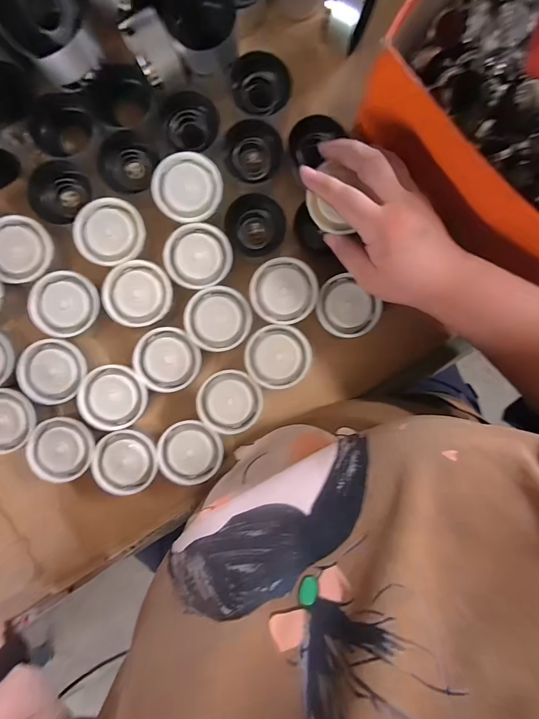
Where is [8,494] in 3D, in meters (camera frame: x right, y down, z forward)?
(-0.291, 0.150, 0.378)

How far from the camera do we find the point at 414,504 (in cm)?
19.6

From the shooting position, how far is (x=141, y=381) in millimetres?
330

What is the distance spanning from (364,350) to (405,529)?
0.731 feet

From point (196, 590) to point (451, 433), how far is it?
0.195 m

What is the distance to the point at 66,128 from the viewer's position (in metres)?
0.351

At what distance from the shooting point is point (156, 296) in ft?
1.081

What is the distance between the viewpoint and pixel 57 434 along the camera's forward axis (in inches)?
12.95

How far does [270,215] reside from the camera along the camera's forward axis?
355mm

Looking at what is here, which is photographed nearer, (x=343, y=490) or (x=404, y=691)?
(x=404, y=691)

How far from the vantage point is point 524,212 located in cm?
28.7

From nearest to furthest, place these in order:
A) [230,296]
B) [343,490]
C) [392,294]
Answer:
[343,490] → [392,294] → [230,296]

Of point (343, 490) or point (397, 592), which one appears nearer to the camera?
point (397, 592)

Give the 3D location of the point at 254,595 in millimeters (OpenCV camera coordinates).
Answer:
(-9, 136, 197)

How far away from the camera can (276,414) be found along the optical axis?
1.242 feet

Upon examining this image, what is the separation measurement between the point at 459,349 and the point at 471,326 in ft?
0.267

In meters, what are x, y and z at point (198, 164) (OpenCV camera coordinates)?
(-0.069, -0.188, 0.328)

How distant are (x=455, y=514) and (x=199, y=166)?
34.8 cm

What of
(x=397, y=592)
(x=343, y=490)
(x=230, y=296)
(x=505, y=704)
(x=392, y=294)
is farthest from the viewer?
(x=230, y=296)

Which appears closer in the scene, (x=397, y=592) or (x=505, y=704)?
(x=505, y=704)

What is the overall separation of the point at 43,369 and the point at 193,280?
0.556 feet

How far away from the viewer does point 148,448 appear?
33.3 cm

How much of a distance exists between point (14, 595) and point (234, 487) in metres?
0.266
